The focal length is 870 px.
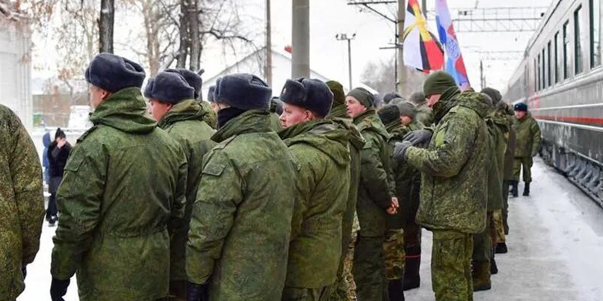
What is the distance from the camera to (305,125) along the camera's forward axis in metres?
4.24

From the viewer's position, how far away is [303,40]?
8.60 m

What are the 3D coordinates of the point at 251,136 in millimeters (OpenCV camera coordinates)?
(-219, -62, 3818)

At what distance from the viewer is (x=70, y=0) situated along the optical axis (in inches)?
735

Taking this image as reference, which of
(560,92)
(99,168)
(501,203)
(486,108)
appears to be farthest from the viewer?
(560,92)

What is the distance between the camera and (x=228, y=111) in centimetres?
397

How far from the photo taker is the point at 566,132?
42.4ft

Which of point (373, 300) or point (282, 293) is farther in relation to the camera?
point (373, 300)

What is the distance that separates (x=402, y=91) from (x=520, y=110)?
8.91m

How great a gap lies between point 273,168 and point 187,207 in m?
0.99

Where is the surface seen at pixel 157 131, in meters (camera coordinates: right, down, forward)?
(-0.67, -0.09, 4.04)

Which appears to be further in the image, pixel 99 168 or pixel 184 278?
pixel 184 278

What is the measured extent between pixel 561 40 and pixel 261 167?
34.6 feet

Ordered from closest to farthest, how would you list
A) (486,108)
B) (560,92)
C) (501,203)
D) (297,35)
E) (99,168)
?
1. (99,168)
2. (486,108)
3. (501,203)
4. (297,35)
5. (560,92)

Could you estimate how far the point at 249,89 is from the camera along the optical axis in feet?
12.9

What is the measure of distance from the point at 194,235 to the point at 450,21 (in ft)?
34.0

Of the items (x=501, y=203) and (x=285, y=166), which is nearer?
(x=285, y=166)

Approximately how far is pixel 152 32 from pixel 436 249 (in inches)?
925

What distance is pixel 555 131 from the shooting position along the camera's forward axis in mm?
14837

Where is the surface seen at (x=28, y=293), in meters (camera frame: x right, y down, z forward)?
(-2.35, 1.23, 7.53)

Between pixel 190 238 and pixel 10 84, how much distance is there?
14.9 metres

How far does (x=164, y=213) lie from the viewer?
3.97 m

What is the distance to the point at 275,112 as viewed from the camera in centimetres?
665
